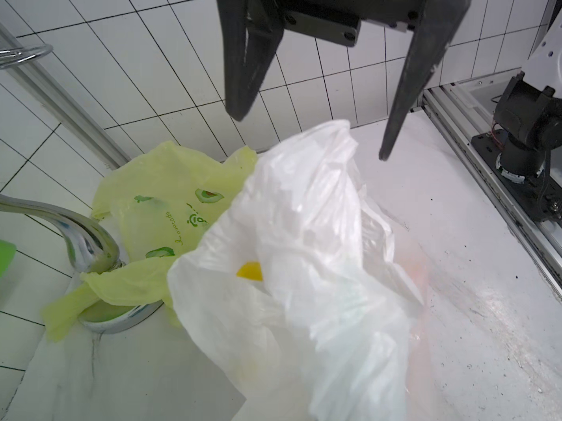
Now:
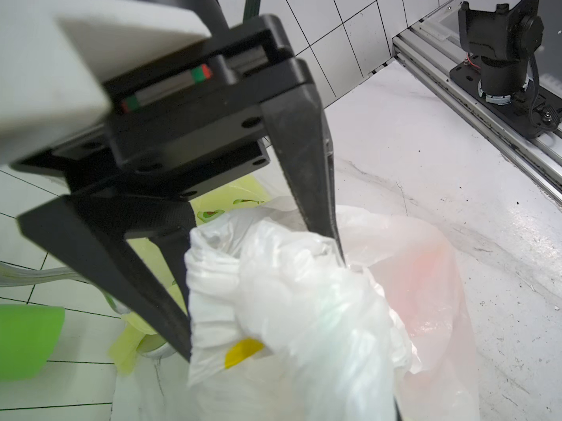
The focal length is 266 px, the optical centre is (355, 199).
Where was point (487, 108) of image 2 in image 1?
[501, 181]
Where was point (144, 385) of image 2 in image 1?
[73, 359]
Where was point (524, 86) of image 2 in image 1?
[538, 173]
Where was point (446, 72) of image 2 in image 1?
[468, 137]
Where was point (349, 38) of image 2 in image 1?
[387, 76]
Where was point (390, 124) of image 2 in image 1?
[408, 166]
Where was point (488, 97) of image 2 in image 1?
[504, 171]
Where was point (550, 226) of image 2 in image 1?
[543, 308]
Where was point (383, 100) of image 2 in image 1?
[405, 142]
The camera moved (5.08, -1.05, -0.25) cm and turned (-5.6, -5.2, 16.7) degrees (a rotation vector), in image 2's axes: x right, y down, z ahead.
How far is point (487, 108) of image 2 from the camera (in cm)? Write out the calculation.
Same point in image 1: (501, 181)
Lens distortion: small
With the camera's turn undone = (501, 181) rotated by (5.6, 5.2, -16.7) degrees = (521, 105)
Shift in x = 521 - 487 = 34 px
Pixels from centre = 521 - 355 = 166 px
Depth = (focal length * move right - pixels from centre * move ahead) / shift = (266 * 5.08 - 166 * (-0.25)) / 34 = (1351.28 - (-41.5)) / 34 = 1392.78 / 34 = 41.0 cm
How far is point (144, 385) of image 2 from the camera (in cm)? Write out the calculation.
Same point in image 1: (73, 359)
Lens distortion: small, but non-square pixels can throw off triangulation
Depth ≈ 39.5 cm
